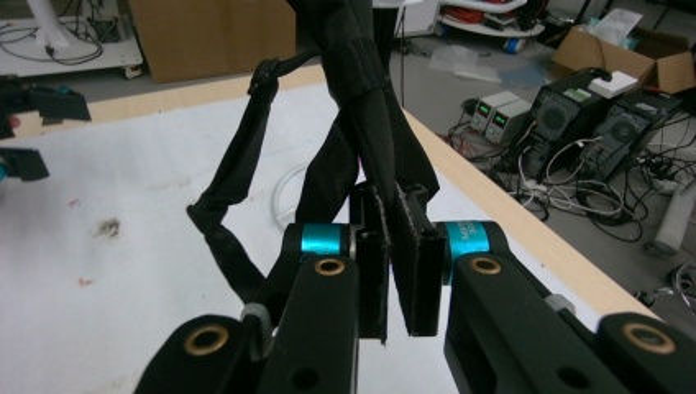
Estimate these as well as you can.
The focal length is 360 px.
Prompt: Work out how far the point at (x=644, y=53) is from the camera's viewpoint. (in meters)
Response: It's roughly 2.051 m from the lens.

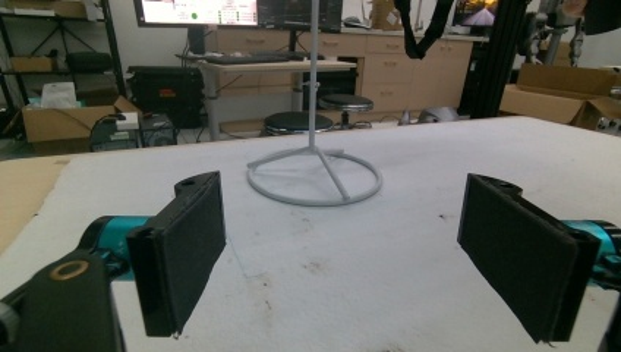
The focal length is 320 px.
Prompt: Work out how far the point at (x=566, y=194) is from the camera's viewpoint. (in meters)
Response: It's roughly 0.325 m from the lens.

